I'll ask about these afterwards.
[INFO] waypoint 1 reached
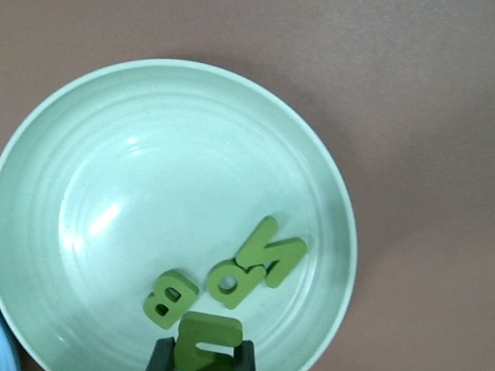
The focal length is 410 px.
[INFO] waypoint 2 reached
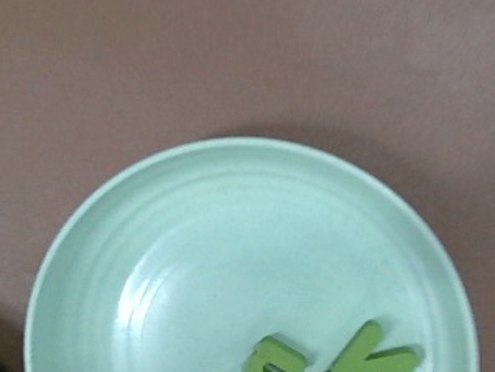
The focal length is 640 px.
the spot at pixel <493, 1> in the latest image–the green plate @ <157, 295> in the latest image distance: 19.8 cm.
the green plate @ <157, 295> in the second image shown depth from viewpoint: 29.9 cm.
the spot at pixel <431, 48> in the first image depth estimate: 22.1 cm.
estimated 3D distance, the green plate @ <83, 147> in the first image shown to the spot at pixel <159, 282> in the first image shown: 8.7 cm.
